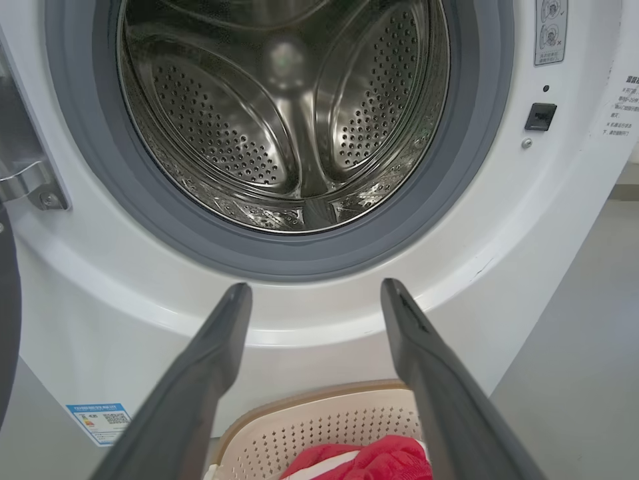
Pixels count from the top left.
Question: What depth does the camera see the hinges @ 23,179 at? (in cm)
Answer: 20.8 cm

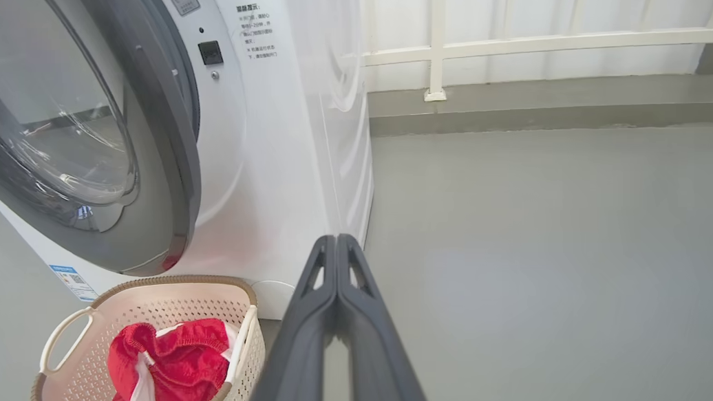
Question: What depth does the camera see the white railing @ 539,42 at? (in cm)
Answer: 97.7 cm

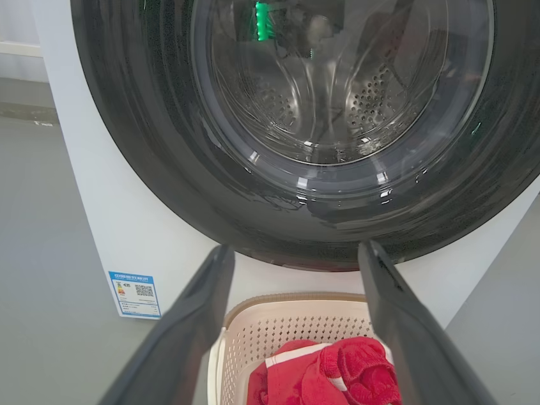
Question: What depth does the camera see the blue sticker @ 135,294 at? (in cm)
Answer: 49.5 cm

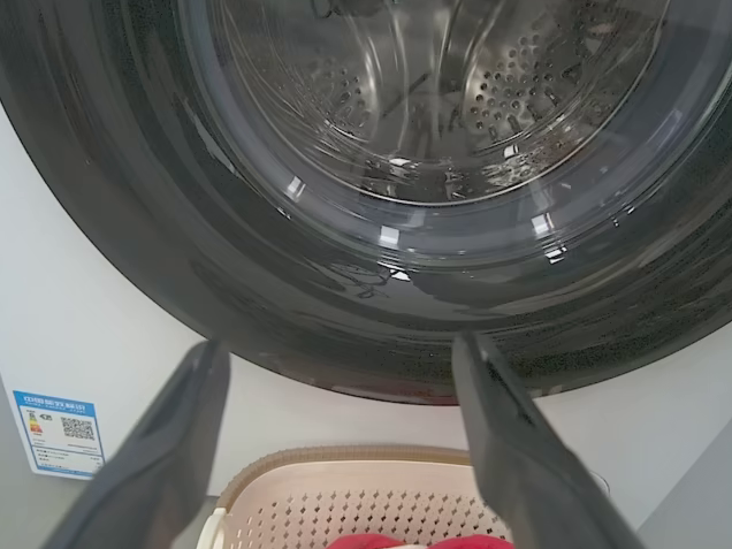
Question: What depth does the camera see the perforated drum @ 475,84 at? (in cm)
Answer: 32.1 cm

